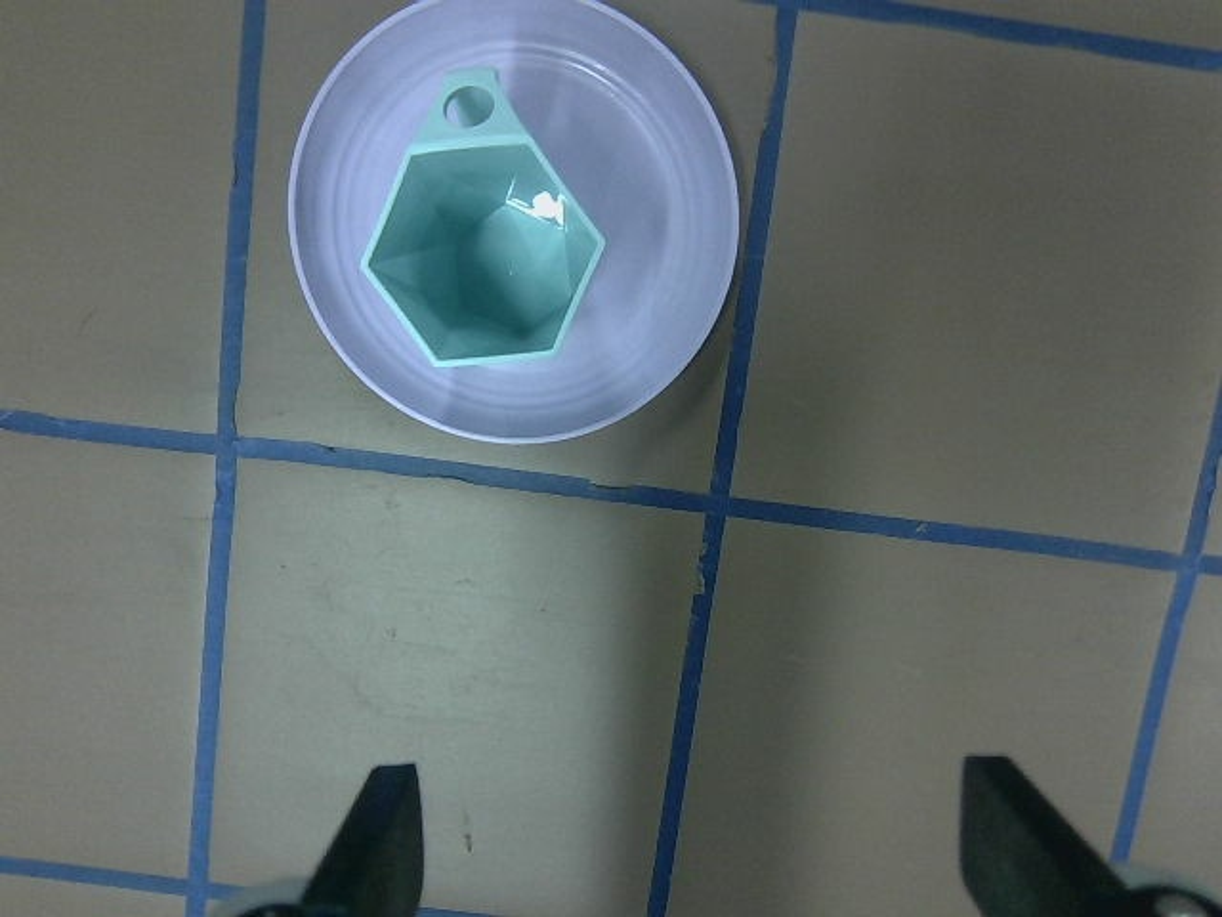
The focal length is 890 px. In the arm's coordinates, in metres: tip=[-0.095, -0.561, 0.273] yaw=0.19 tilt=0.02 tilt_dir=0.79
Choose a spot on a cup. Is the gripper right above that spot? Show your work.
Cup: pixel (487, 258)
Going straight down, the gripper lands at: (634, 521)
Offset right in the picture ≈ -0.068 m
Offset up in the picture ≈ 0.128 m
Picture right, in the arm's axes = (cos(yaw), sin(yaw)) = (cos(0.19), sin(0.19)) = (0.982, 0.189)
Picture up, in the arm's axes = (-sin(yaw), cos(yaw)) = (-0.189, 0.982)
Move = offset right * picture right + offset up * picture up = -0.068 * (0.982, 0.189) + 0.128 * (-0.189, 0.982) = (-0.091, 0.113) m
New position = tip + move = (-0.095, -0.561) + (-0.091, 0.113) = (-0.186, -0.448) m
Length of the move = sqrt((-0.091)^2 + 0.113^2) = 0.145 m
Lined up (within 0.02 m)? 0.145 >= 0.02, so no
